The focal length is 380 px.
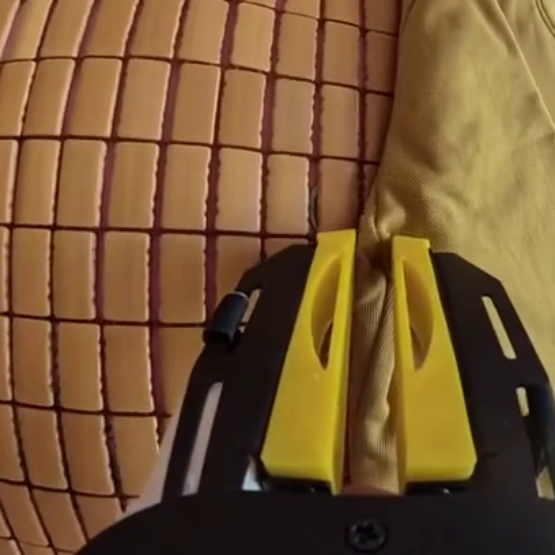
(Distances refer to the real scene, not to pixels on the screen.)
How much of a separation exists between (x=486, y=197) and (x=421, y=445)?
147mm

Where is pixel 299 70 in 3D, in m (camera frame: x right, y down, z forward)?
(0.007, -0.099, 0.169)

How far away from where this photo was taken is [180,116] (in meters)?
0.162

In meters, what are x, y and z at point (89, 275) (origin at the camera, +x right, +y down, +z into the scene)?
(-0.081, 0.001, 0.158)

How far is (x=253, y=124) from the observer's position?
0.547 ft

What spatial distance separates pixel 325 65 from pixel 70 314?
0.538 ft

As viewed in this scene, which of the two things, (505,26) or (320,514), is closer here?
(320,514)

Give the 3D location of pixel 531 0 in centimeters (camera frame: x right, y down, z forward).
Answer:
(15.7, -18.4, 17.0)

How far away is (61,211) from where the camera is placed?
0.514 feet

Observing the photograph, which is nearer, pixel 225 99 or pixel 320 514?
pixel 320 514

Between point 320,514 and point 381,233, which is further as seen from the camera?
point 381,233

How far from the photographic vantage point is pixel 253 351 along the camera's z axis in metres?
0.086

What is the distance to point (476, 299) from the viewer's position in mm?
87

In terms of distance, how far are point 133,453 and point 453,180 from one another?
0.188 m

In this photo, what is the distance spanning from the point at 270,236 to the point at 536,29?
0.716 ft

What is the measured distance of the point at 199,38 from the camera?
0.162 meters

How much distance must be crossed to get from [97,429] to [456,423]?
15.2 cm

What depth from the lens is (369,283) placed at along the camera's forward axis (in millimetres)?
158

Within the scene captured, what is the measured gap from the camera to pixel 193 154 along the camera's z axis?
0.163 meters

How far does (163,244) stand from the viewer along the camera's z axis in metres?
0.162

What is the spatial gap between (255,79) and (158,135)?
0.168 feet
